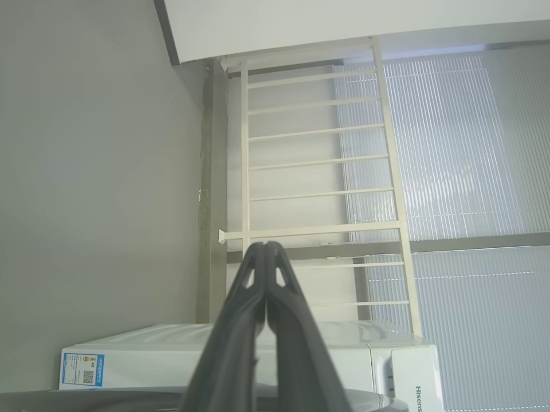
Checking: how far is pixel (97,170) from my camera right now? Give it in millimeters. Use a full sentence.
Looking through the camera, pixel (97,170) is about 725mm away.
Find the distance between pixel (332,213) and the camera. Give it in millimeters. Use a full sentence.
Pixel (332,213) is at a depth of 1380mm.
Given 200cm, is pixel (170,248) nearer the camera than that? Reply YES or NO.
YES
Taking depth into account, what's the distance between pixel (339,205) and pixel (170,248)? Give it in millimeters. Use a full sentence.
The 3D distance between pixel (339,205) and pixel (170,248) comes to 799mm.
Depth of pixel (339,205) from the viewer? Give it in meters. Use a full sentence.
In camera coordinates, pixel (339,205) has a depth of 1.382m.
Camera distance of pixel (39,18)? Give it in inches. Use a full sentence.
Pixel (39,18) is at a depth of 23.2in.
